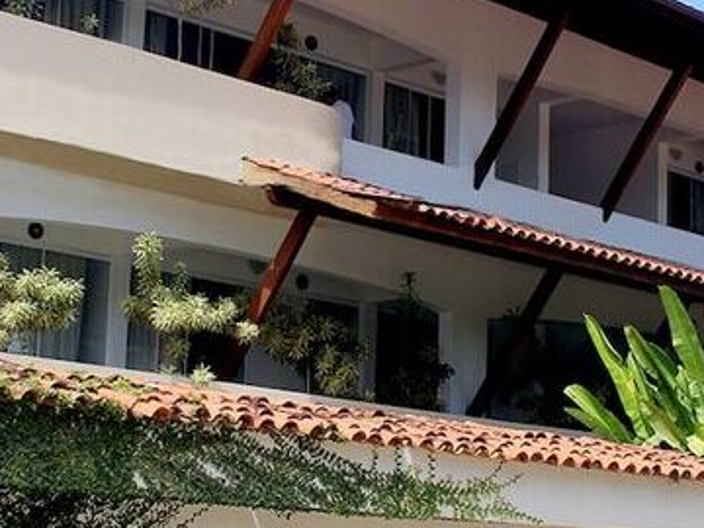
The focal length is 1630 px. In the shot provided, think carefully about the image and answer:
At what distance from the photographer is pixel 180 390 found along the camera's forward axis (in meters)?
10.9

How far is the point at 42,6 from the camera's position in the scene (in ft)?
55.9

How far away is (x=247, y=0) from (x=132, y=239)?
334 centimetres

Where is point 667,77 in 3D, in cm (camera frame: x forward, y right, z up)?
(2296, 438, 259)

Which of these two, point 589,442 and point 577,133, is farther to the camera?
point 577,133

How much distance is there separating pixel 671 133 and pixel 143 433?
15.7 metres

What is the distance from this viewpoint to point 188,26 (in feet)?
60.5

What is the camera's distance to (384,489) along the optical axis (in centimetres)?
1121

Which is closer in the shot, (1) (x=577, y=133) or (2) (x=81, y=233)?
(2) (x=81, y=233)

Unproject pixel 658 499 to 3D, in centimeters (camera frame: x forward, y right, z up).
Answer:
(1319, 246, -189)

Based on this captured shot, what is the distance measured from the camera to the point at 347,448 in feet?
36.2

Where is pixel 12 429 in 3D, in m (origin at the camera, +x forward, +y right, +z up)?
(9.16, -1.92, -0.93)

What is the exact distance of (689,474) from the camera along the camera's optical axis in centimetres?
1330

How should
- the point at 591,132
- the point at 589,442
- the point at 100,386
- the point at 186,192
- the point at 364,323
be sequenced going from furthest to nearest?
1. the point at 591,132
2. the point at 364,323
3. the point at 186,192
4. the point at 589,442
5. the point at 100,386

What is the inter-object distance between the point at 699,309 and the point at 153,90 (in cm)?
965

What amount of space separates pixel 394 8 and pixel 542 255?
3.75 metres

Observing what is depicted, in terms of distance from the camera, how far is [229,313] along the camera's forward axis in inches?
618

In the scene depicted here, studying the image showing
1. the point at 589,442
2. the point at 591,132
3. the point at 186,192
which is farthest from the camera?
the point at 591,132

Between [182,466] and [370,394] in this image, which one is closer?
[182,466]

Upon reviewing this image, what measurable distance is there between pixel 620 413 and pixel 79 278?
670cm

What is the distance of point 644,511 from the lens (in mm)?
13070

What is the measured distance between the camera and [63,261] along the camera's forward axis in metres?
16.9

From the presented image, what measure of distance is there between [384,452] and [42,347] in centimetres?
607
